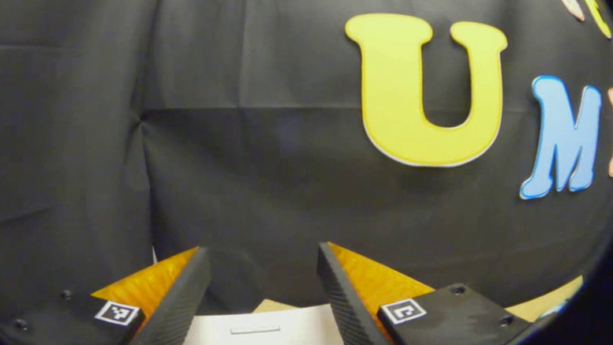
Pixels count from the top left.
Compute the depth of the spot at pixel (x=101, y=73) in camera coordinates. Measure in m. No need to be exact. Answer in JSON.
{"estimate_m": 0.41}
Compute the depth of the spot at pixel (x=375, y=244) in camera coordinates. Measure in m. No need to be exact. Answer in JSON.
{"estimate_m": 0.55}
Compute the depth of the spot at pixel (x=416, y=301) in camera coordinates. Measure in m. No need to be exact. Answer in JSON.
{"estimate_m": 0.08}
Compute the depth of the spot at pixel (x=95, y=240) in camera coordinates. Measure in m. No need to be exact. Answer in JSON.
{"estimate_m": 0.45}
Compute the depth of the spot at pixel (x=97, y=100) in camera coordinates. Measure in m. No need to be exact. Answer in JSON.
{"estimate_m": 0.42}
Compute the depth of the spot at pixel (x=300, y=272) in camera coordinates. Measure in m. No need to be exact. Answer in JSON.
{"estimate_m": 0.60}
